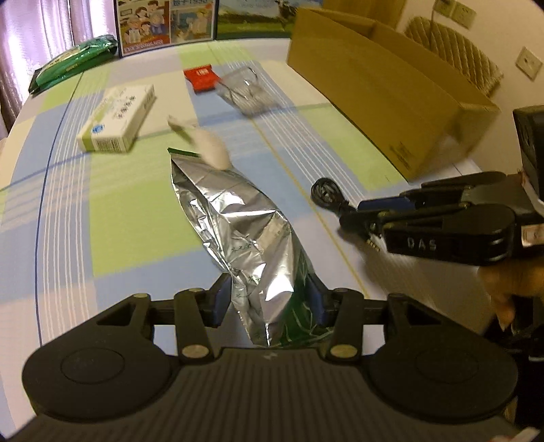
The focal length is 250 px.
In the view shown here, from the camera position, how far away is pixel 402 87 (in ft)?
0.803

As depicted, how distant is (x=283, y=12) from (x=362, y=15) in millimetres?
444

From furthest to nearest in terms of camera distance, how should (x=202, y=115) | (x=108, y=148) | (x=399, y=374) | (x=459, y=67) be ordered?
(x=459, y=67) → (x=202, y=115) → (x=108, y=148) → (x=399, y=374)

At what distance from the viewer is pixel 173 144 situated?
0.276m

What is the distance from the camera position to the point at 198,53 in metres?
0.426

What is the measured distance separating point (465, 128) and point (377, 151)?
0.431ft

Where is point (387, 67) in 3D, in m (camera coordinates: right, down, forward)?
(0.144, -0.185, 0.248)

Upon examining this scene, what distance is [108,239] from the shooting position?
199mm

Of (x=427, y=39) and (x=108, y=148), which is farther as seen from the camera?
(x=427, y=39)

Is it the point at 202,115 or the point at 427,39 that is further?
the point at 427,39

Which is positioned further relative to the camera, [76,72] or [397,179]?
[76,72]

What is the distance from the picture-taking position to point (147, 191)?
23.5 cm

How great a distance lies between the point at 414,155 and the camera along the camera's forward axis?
26.9 cm

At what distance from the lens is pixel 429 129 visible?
235 mm

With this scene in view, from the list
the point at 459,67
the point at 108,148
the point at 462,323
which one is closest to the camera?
the point at 462,323

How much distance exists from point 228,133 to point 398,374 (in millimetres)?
299

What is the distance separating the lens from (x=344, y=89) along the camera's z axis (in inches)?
13.15

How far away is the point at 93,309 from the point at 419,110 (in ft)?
1.251

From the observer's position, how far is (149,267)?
0.632 ft

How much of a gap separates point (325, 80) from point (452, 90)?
246 millimetres

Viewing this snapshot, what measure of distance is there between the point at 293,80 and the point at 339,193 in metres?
0.272

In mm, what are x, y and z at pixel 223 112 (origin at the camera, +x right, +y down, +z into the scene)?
(-64, -144, 322)

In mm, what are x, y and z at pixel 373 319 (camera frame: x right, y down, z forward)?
(42, 41, 92)
